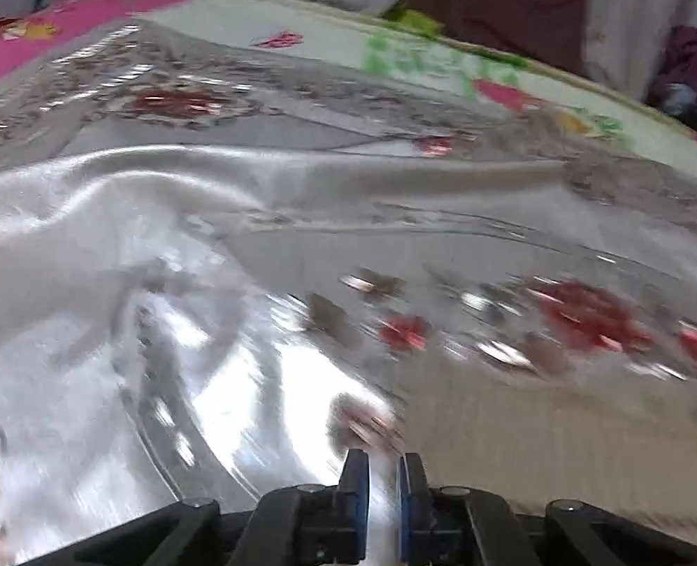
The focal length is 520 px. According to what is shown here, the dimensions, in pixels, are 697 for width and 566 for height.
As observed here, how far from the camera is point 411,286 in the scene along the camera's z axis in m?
0.337

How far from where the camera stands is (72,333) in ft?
0.786

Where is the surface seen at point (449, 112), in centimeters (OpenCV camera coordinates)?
(12.4, -21.6, 62.5)

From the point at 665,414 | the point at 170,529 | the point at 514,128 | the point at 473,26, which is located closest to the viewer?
the point at 170,529

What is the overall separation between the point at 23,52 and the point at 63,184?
1.378ft

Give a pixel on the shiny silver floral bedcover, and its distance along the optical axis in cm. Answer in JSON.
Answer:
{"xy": [173, 249], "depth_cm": 30.1}

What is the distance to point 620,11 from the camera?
4.899 ft

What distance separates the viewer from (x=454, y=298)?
337 millimetres

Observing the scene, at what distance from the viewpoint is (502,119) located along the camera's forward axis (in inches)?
24.30

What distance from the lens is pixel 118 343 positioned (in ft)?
0.798

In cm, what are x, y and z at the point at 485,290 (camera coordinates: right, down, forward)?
(9.4, 0.4, 35.3)

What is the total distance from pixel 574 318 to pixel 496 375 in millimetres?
104

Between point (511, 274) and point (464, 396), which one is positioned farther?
point (511, 274)

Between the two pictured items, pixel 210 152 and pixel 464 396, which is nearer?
pixel 464 396

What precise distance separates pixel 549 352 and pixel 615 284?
0.462 ft

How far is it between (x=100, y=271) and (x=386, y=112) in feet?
1.351

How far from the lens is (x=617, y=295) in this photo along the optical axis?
0.392m

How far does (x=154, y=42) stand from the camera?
643mm
